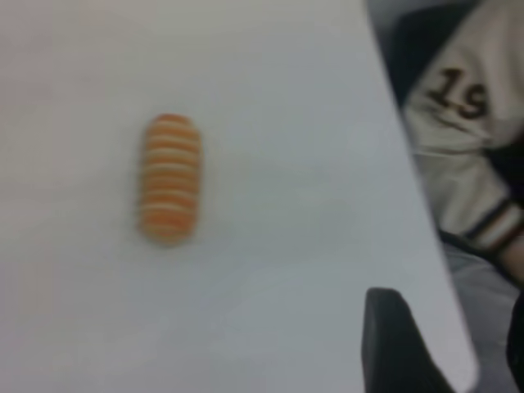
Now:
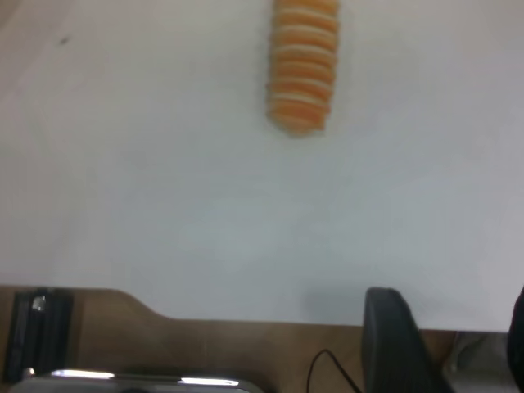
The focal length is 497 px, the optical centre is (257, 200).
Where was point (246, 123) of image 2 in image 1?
[119, 237]
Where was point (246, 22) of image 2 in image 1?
[119, 153]
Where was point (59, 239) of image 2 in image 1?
out of view
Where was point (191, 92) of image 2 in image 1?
[64, 214]
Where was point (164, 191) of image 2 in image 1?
[31, 310]
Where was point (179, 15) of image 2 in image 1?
[55, 150]
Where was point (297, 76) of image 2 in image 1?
[164, 188]
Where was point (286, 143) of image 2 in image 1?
[159, 253]
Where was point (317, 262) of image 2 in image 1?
[196, 367]
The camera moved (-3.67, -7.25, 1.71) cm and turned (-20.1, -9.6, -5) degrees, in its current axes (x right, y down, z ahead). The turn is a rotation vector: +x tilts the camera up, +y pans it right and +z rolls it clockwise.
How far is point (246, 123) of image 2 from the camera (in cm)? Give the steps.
Same point in image 1: (119, 237)
Lens distortion: small
Corrected for the turn = (119, 237) rotated by (20.1, 9.6, 5) degrees = (208, 52)
Shift in y = 52 - 123 = -71 px
Pixels from centre = 52 - 200 = -148 px
Depth = (focal length * move down - pixels from centre * move ahead) / shift = (497 * (-7.25) - (-148) * 1.71) / (-71) = (-3603.25 - (-253.08)) / (-71) = -3350.17 / (-71) = 47.2 cm
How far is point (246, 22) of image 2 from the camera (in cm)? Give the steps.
Same point in image 1: (119, 153)
Lens distortion: small
Corrected for the turn = (119, 153) rotated by (20.1, 9.6, 5) degrees = (209, -42)
Shift in y = -42 - 22 = -64 px
Pixels from centre = -42 - 200 = -242 px
Depth = (focal length * move down - pixels from centre * move ahead) / shift = (497 * (-7.25) - (-242) * 1.71) / (-64) = (-3603.25 - (-413.82)) / (-64) = -3189.43 / (-64) = 49.8 cm
